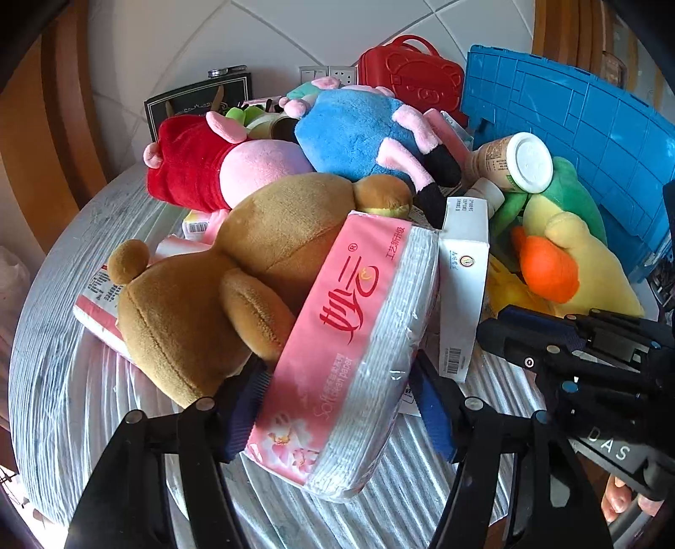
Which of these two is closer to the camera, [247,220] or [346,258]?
[346,258]

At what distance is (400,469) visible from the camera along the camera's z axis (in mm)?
135

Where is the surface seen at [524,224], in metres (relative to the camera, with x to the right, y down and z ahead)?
(0.150, -0.049, 0.164)

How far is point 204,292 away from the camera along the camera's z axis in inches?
4.13

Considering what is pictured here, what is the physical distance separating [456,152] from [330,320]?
249 millimetres

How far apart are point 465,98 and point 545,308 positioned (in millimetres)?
590

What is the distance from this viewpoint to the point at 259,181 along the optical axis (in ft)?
0.581

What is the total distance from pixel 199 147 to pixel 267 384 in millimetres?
195

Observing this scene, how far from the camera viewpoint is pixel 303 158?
0.180 meters

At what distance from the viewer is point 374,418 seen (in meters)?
0.080

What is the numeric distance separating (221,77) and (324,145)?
504mm

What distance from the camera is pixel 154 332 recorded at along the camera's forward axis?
3.35 inches

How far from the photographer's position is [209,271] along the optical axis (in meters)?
0.112

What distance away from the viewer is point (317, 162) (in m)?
0.173

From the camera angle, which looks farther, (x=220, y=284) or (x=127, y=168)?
(x=127, y=168)

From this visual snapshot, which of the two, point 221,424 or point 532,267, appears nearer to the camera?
point 221,424

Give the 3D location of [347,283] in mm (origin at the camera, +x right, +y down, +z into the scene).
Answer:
(4, -1, 102)

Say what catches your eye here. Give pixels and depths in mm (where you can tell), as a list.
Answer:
- blue plush [359,131]: 149 mm
- pink tissue pack [359,338]: 92 mm
- striped grey bench [63,380]
- red-and-pink plush [203,169]: 181 mm
- brown plush bear [236,270]: 120 mm
